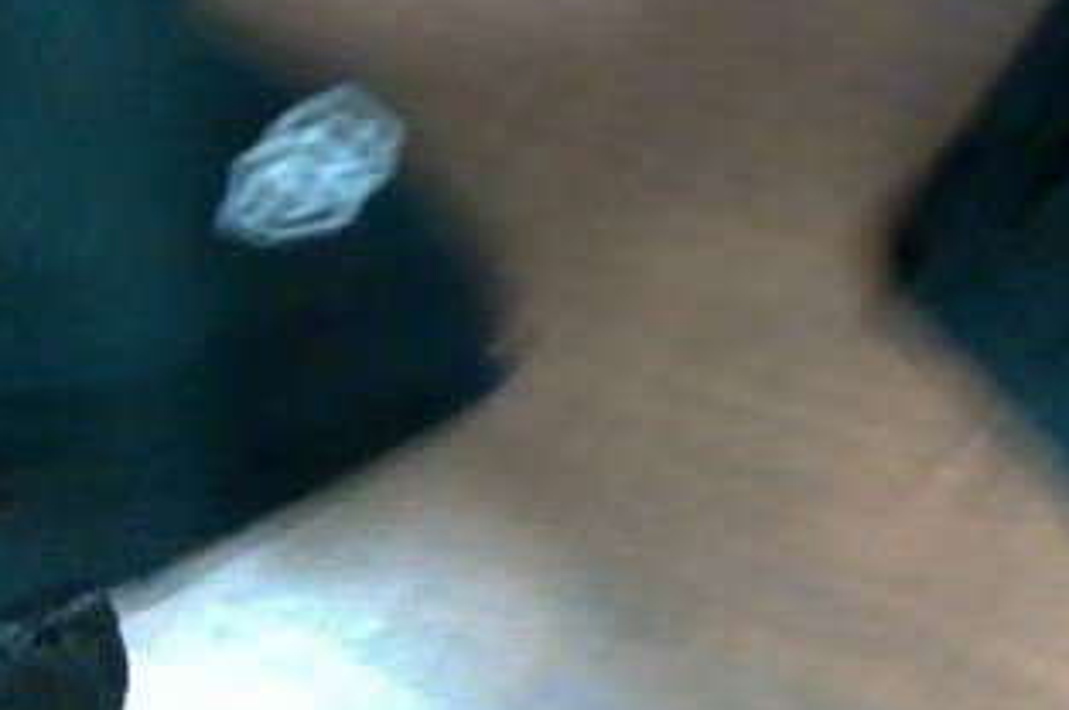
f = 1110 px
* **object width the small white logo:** 0.017 m
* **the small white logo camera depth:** 0.157 m
